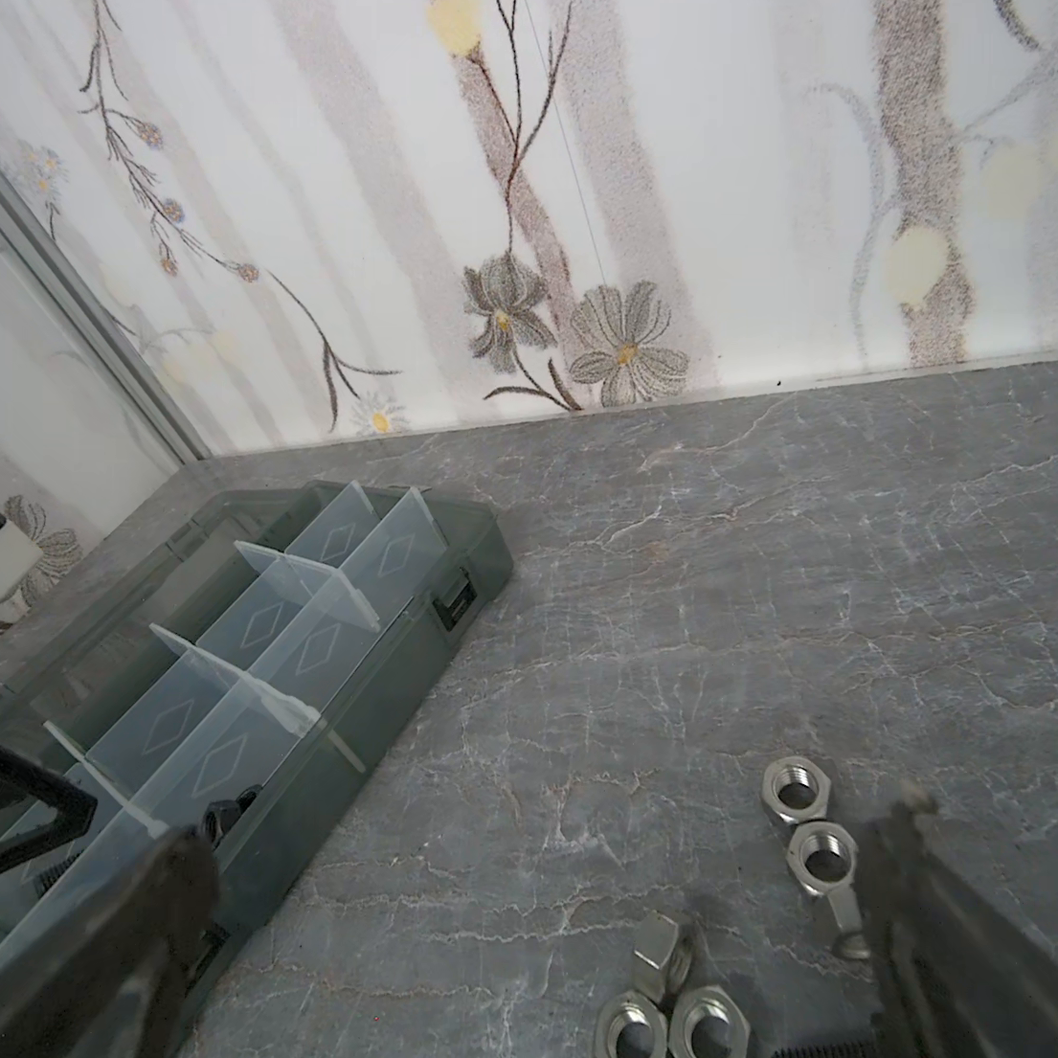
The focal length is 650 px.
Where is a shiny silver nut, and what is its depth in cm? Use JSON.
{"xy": [633, 1028], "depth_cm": 22.0}
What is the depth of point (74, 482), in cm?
71.9
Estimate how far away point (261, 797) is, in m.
0.298
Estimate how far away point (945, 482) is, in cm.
34.0
